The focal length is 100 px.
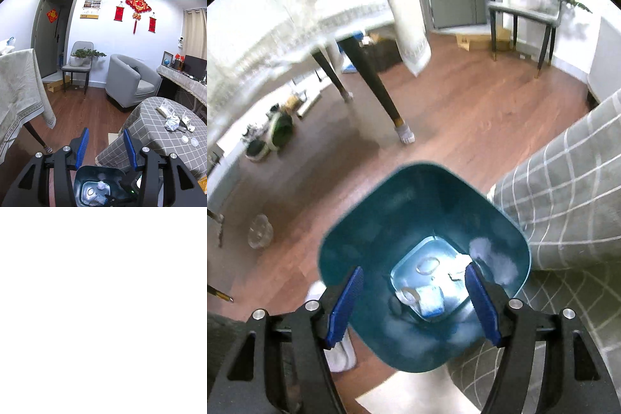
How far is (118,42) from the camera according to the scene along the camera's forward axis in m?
1.40

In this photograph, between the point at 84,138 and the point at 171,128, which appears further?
the point at 171,128

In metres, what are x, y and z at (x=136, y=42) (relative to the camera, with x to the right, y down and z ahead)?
(0.558, -1.053, 1.386)

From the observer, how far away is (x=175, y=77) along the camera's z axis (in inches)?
45.28

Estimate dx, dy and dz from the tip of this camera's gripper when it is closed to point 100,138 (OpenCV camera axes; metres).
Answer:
(-0.031, 0.278, 0.721)

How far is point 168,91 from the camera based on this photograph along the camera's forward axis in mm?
1558

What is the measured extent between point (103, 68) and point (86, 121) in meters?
1.03

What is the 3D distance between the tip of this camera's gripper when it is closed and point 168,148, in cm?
22.2

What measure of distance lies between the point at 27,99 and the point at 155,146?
47.8 cm

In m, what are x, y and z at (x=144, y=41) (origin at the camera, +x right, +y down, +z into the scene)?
(0.701, -1.095, 1.359)

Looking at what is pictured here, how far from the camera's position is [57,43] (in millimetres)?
2007

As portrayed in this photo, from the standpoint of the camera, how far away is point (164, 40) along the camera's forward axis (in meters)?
1.30

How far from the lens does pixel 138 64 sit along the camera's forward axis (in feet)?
4.81

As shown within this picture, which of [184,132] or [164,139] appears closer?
[164,139]

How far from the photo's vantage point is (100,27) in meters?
1.26

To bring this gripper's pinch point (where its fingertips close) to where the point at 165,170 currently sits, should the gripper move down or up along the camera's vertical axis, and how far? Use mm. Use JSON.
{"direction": "down", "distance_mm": 20}

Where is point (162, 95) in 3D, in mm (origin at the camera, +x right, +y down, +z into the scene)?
(1110, -152, 1616)

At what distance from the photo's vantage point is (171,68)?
1282 mm

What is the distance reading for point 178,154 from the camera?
7.55 inches

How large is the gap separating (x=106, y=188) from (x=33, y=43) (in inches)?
97.01

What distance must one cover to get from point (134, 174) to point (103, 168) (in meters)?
0.28

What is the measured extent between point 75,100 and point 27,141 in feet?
2.76

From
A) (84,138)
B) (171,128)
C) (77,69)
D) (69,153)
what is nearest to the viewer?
(69,153)

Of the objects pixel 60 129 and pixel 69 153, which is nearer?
pixel 69 153

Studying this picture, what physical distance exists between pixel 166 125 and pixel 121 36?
5.249 feet

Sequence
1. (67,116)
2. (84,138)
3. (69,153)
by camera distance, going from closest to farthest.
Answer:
1. (69,153)
2. (84,138)
3. (67,116)

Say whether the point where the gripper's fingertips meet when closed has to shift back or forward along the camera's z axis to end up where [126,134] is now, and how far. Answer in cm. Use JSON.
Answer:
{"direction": "back", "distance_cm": 2.5}
